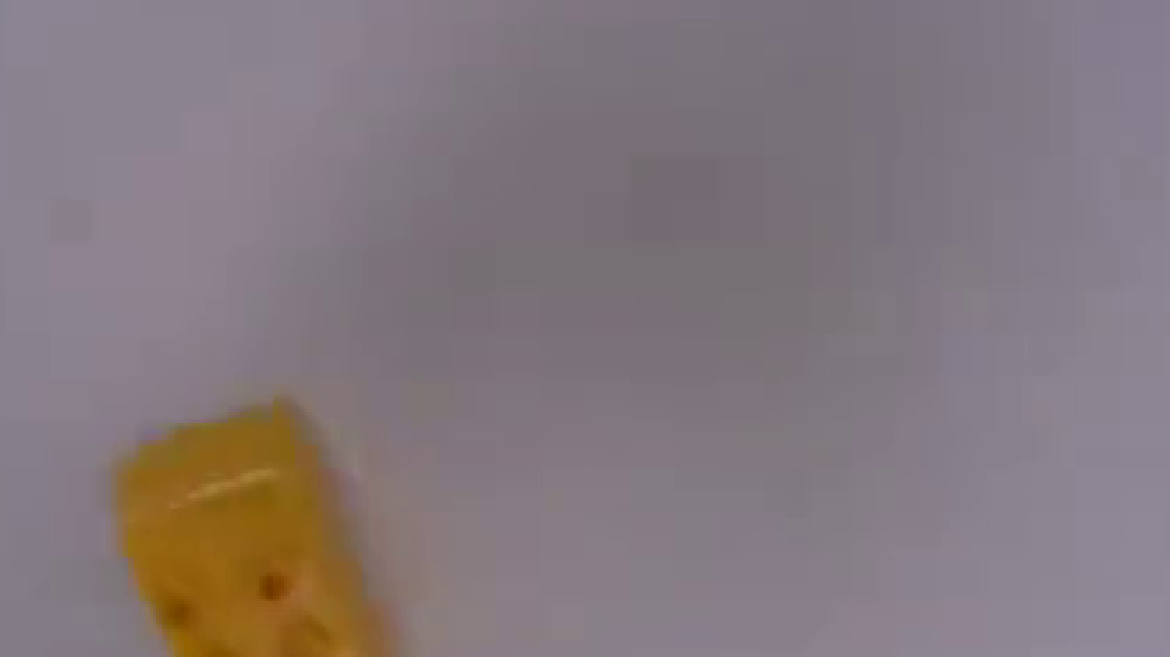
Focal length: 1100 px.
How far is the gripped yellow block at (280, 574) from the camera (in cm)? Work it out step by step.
Real size: about 3.2 cm
Edges: (157, 615), (347, 552)
Size in the image = sqrt((347 - 157)^2 + (615 - 552)^2) = 200 px
Depth = focal length * real size / size in the image = 1100 * 3.2 / 200 = 17.6 cm
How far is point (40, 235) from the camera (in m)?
0.178
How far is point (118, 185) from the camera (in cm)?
17.5
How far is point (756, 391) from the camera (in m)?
0.179
